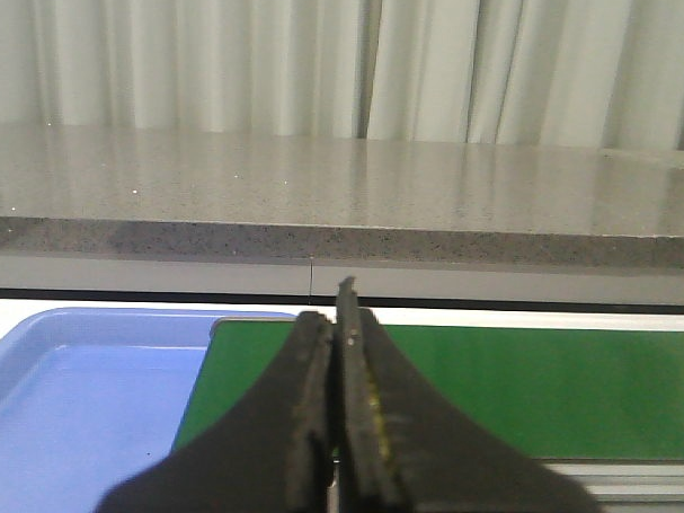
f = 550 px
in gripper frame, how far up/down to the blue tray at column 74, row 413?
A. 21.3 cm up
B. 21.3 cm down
B
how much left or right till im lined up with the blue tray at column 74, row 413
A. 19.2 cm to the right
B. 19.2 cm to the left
B
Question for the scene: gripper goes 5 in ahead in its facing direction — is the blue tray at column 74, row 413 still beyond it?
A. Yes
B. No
A
